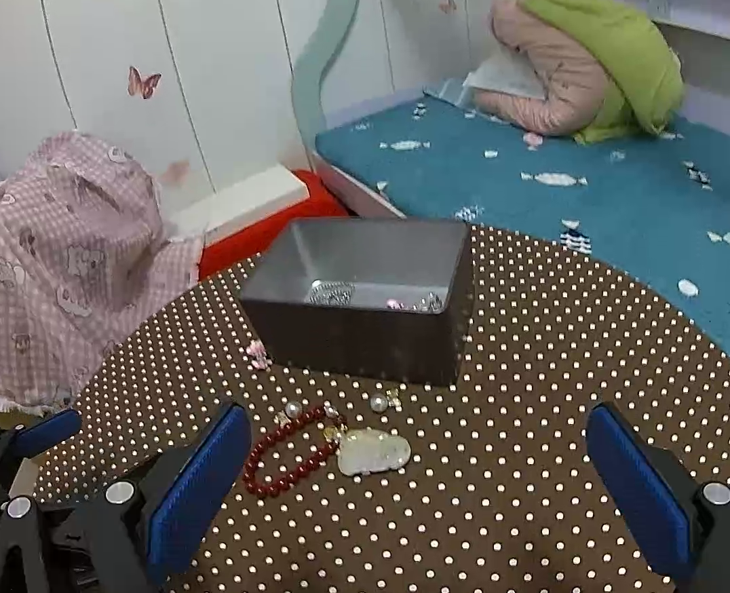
Judging from the image, how far is point (579, 13) from point (171, 292)?
(A) 2972 mm
(B) 1491 mm
Answer:
B
Point (424, 178) — depth?
(A) 4043 mm
(B) 2095 mm
(C) 1086 mm
(D) 7802 mm
Answer:
C
Which is farther away in this picture, point (671, 197) or point (579, 13)?
(A) point (579, 13)
(B) point (671, 197)
Answer:
A
distance from point (424, 178) to point (609, 91)?
(A) 150 mm
(B) 1263 mm
(C) 621 mm
(D) 306 mm
Answer:
C
Depth estimate for point (171, 292), please.
(A) 1155 mm
(B) 1742 mm
Answer:
A
How far back from the lens is point (314, 134)?
(A) 2545 mm
(B) 1497 mm
Answer:
B
Point (682, 317) closer than 500 mm to the lens?
(A) Yes
(B) No
Answer:
A
What's the z-distance of point (609, 91) from the camera?
(A) 613 mm
(B) 957 mm
(C) 392 mm
Answer:
B
